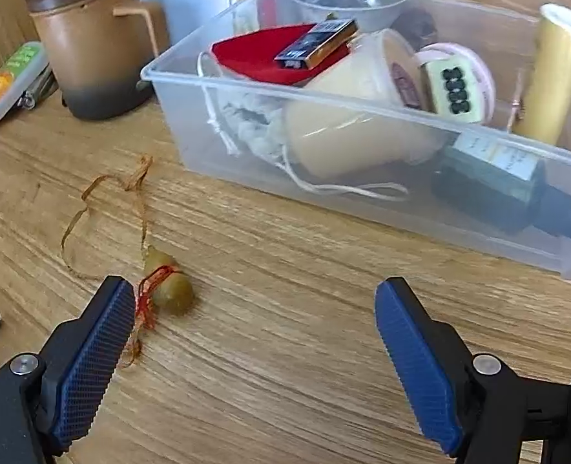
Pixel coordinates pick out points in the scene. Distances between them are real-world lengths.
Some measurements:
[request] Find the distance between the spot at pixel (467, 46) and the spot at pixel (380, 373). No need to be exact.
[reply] About 23 cm.
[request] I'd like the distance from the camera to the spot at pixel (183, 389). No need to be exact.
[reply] About 16 cm.
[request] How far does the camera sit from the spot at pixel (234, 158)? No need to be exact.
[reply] About 22 cm.
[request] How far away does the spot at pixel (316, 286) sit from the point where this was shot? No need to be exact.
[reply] About 19 cm.
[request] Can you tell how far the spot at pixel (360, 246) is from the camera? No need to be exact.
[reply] About 20 cm.
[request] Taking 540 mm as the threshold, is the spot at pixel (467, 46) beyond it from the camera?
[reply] No.
